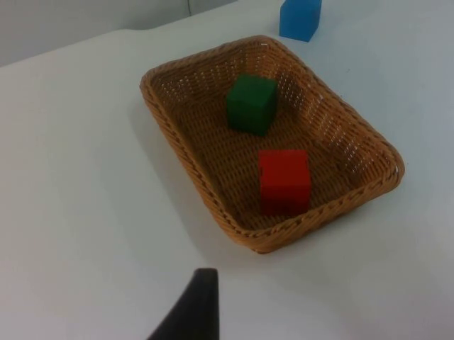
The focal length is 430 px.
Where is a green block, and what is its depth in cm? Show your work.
Location: (252, 95)
Endpoints: (244, 131), (258, 76)
Apparent size = √((258 − 244)² + (131 − 76)²) = 57 px
True size ≈ 6.7 cm
Depth = focal length × true size ÷ apparent size = 430 × 6.7 ÷ 57 = 50.5 cm
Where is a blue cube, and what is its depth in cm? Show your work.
Location: (300, 14)
Endpoints: (280, 20), (318, 20)
Apparent size = 318 − 280 = 38 px
True size ≈ 6.0 cm
Depth = focal length × true size ÷ apparent size = 430 × 6.0 ÷ 38 = 67.9 cm
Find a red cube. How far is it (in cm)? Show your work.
Location: (284, 168)
Endpoints: (284, 150), (284, 214)
Apparent size = 214 − 150 = 64 px
True size ≈ 6.7 cm
Depth = focal length × true size ÷ apparent size = 430 × 6.7 ÷ 64 = 45.0 cm
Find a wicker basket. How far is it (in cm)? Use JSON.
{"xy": [357, 166], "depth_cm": 47.6}
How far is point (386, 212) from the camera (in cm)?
47.0
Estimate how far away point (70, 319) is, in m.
0.409
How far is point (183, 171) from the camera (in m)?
0.520
